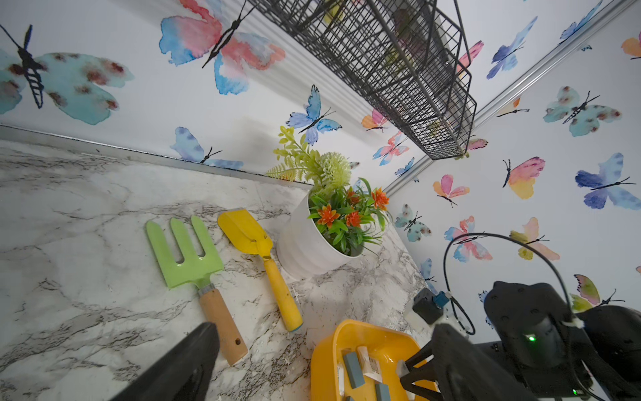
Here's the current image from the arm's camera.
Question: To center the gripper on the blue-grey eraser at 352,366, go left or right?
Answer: My answer: right.

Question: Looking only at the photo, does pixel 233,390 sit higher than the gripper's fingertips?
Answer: No.

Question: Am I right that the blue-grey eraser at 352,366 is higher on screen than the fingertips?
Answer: No.

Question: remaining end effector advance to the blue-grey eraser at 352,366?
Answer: Roughly 15.3 cm.

